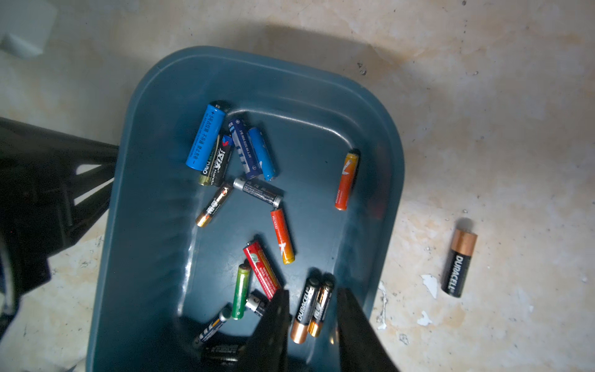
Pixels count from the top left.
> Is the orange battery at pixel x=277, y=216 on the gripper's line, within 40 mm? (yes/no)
yes
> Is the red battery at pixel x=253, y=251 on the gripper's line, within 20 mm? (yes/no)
no
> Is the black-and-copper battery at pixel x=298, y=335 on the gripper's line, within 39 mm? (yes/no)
no
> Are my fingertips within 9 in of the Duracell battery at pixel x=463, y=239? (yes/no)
yes
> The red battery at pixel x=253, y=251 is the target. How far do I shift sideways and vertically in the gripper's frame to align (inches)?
left: 1.8 in, down: 1.4 in
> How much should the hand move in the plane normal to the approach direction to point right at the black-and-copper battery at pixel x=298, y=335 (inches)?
left: 0.3 in, down: 3.8 in
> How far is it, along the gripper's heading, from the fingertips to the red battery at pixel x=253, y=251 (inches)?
2.7 in
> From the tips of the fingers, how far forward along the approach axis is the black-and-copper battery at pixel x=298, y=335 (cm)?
4.1 cm
